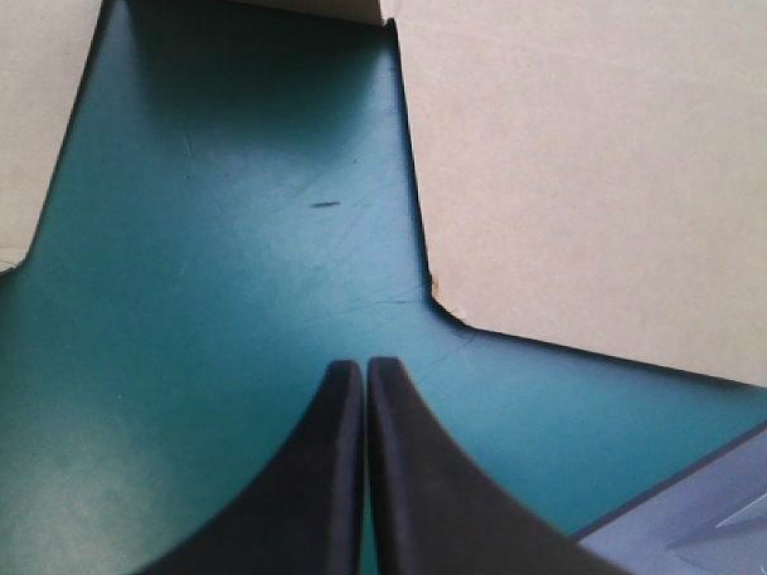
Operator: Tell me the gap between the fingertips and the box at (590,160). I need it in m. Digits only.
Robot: 0.139
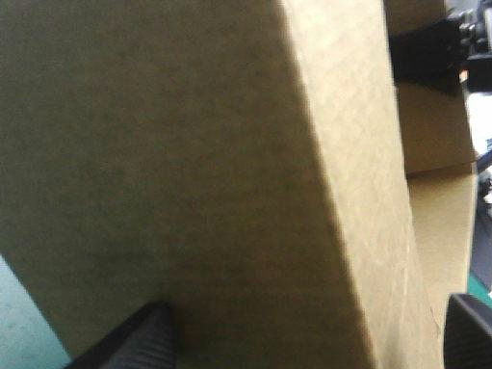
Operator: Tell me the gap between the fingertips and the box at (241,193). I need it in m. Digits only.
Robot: 0.044
